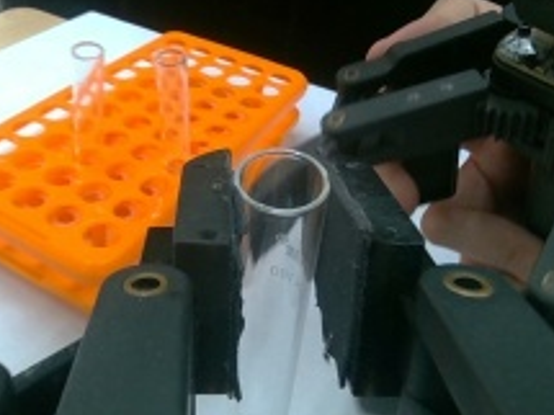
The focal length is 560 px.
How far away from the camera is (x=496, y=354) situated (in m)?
0.064

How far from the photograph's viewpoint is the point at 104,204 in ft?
0.890

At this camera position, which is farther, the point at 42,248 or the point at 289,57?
the point at 289,57

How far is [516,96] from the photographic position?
16.8cm

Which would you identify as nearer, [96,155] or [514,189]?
[514,189]

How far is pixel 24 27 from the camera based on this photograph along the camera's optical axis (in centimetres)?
56.2

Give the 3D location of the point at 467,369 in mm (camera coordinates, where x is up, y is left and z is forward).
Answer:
(-17, -20, 63)

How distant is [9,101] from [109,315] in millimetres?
407

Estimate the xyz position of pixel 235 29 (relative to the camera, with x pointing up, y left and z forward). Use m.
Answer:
(0.389, 0.093, 1.210)

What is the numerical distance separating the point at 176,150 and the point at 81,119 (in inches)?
2.33

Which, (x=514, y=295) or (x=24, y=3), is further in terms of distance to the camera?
(x=24, y=3)

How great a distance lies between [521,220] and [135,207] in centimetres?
17.2

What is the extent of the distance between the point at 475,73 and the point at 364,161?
0.134 ft

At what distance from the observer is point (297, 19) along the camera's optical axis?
3.686 ft

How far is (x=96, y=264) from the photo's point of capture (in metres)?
0.242

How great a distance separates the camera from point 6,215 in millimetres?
254

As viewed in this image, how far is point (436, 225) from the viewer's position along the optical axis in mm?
218
